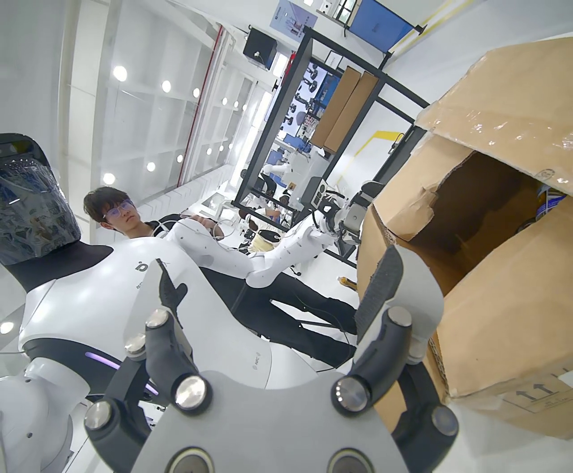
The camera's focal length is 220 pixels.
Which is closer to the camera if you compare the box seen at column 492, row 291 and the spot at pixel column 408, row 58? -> the box seen at column 492, row 291
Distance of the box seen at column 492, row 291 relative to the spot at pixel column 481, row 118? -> 14.9 centimeters
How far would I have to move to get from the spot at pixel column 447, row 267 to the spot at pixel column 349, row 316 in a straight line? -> 94.6 centimeters
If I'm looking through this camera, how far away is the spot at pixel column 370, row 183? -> 41.6 centimeters
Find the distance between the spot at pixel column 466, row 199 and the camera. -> 32.2 centimeters
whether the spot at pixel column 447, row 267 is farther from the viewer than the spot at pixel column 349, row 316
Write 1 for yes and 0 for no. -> 0
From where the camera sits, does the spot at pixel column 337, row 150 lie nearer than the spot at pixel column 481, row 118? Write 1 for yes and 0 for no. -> 0
